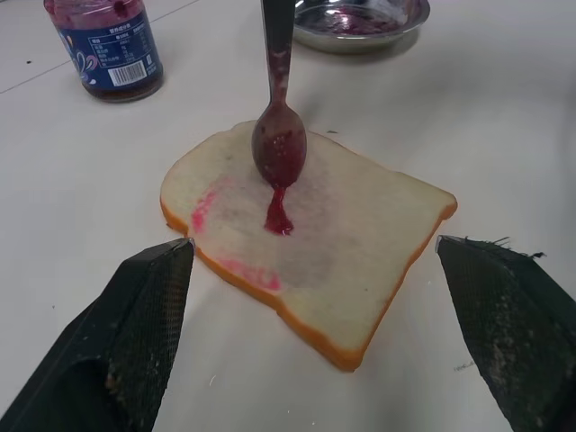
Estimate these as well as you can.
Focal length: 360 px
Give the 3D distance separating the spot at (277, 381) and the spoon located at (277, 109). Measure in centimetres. My estimate is 11.0 centimetres.
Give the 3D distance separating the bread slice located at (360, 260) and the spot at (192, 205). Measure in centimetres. My estimate is 8.4 centimetres.
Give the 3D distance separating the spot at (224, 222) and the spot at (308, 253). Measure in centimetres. My estimate is 4.2 centimetres.
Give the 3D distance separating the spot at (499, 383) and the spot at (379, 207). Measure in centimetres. My estimate is 10.9 centimetres.
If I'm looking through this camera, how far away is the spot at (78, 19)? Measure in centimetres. I'd say 20.2 centimetres.
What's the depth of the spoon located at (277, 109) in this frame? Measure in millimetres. The spoon located at (277, 109) sits about 152 millimetres away.
